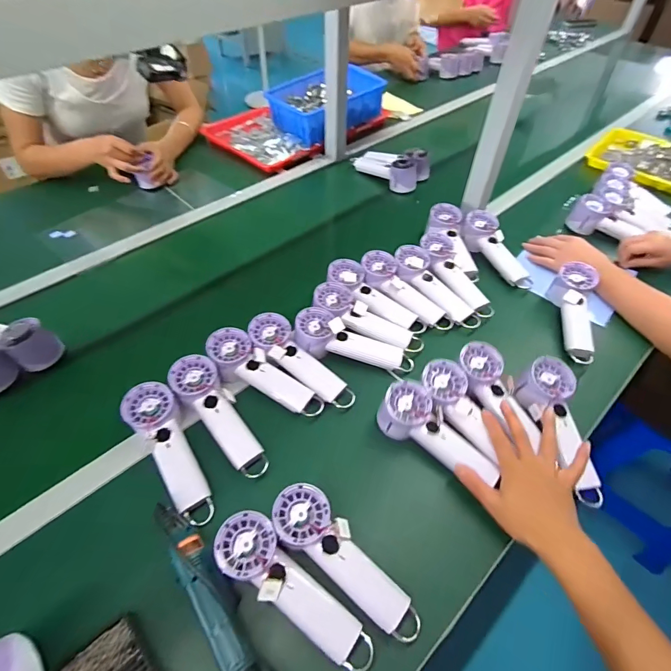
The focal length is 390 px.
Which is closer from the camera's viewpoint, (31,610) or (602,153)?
(31,610)

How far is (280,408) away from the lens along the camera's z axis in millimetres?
585

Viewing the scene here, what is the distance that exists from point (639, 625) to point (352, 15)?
68.22 inches

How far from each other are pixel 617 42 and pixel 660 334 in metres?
1.866

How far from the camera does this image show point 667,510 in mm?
1025

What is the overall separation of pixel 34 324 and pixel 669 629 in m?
1.571

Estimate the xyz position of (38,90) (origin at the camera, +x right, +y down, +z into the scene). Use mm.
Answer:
(-674, -556, 893)

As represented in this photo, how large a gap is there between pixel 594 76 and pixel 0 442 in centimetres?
262.4

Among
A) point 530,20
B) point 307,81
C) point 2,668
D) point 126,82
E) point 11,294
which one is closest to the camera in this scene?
point 2,668

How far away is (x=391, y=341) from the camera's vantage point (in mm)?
634

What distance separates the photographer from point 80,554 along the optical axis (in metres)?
0.467

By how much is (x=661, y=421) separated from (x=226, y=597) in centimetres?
95.1

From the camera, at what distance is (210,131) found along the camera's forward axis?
115.8cm

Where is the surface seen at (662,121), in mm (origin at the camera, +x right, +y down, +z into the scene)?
(1032, -674, 1239)

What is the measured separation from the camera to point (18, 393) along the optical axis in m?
0.639

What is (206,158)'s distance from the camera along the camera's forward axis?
1.124 m

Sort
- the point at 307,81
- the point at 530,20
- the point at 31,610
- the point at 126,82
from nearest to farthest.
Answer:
the point at 31,610 → the point at 530,20 → the point at 126,82 → the point at 307,81

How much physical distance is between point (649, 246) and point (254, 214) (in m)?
0.827

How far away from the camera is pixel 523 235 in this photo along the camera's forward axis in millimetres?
865

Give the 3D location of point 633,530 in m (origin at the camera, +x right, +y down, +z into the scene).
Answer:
(0.800, 0.524, 1.057)

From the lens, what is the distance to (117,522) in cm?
48.7

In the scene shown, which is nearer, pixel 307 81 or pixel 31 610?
pixel 31 610
